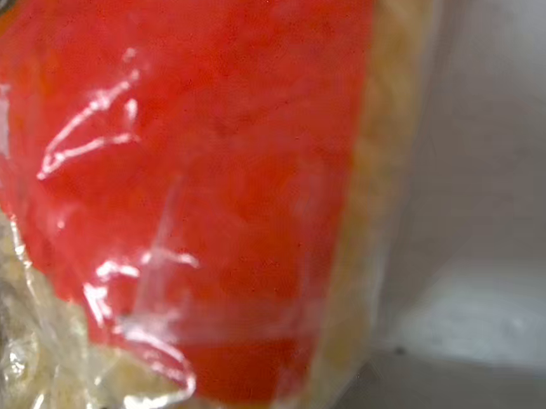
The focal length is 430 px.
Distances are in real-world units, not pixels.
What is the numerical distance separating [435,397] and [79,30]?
82 mm

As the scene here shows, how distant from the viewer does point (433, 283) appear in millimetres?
79

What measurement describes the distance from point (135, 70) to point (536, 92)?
0.053 m

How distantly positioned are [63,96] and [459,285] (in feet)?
0.226

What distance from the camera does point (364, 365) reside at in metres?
0.090

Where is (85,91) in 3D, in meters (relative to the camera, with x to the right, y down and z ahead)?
(-0.028, -0.016, 0.059)

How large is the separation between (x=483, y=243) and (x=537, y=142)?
0.051ft

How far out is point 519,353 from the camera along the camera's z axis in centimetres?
7.2

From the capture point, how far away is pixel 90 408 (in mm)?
77

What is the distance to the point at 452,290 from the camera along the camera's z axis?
77 millimetres

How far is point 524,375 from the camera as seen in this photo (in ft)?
0.237

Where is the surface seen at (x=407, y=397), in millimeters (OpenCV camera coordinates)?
(23, 32, 85)

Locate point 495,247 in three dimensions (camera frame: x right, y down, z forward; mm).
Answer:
(31, 6, 72)

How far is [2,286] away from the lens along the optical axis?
105 mm

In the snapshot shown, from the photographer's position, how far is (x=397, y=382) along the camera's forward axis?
8.6cm

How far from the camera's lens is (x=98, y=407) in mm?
73
